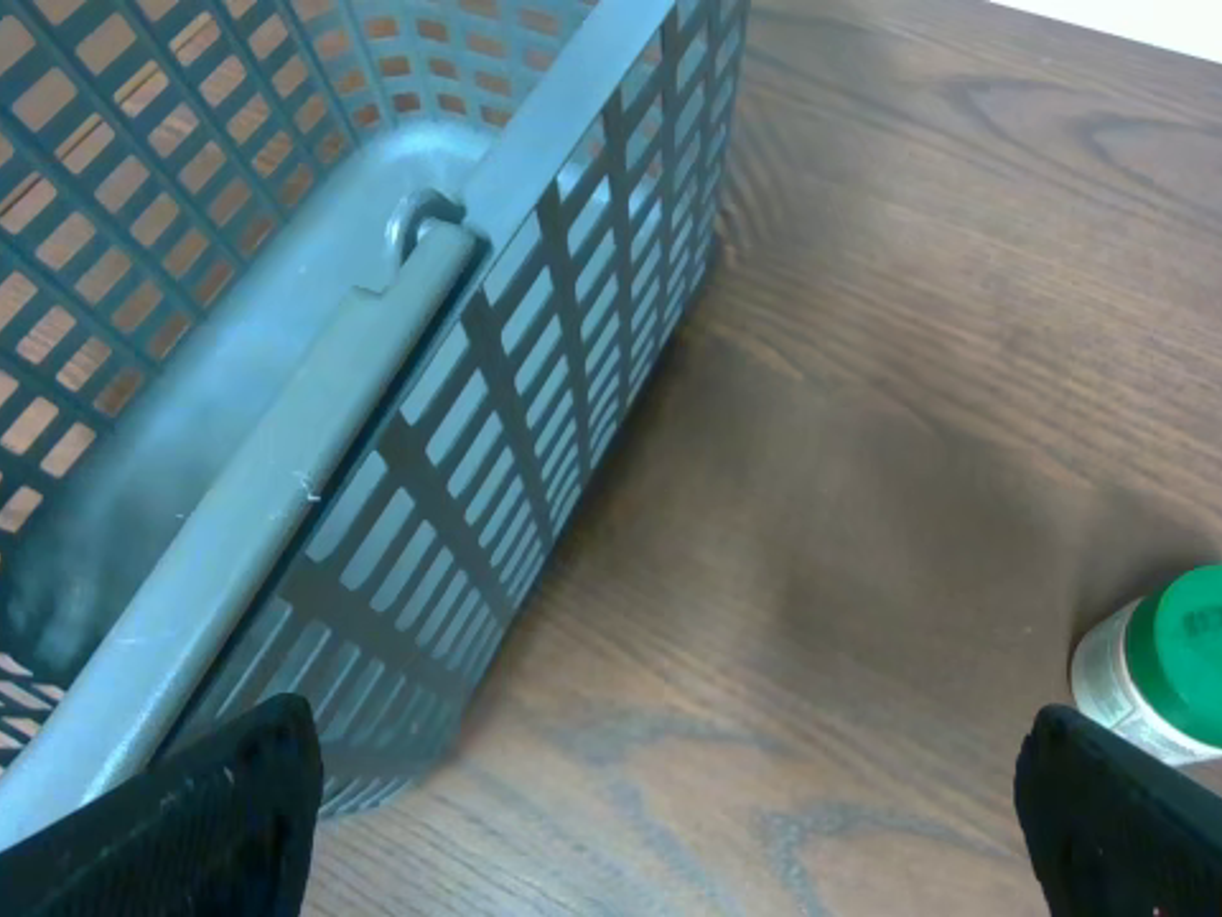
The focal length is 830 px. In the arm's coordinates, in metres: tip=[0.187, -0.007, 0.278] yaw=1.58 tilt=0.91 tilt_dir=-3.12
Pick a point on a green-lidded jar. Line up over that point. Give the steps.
Green-lidded jar: pixel (1205, 671)
Going straight down, the gripper lands at: (675, 834)
Error right in the image ~ 0.192 m
Error up in the image ~ 0.051 m
Image right, in the arm's axes = (cos(yaw), sin(yaw)) = (cos(1.58), sin(1.58)) = (-0.009, 1.000)
Image up, in the arm's axes = (-sin(yaw), cos(yaw)) = (-1.000, -0.009)
Move = error right * image right + error up * image up = 0.192 * (-0.009, 1.000) + 0.051 * (-1.000, -0.009) = (-0.053, 0.192) m
Target = tip + move = (0.187, -0.007) + (-0.053, 0.192) = (0.134, 0.185) m
Distance to move = sqrt((-0.053)**2 + 0.192**2) = 0.199 m
Lined up before moving (within 0.02 m)? 0.199 >= 0.02, so no
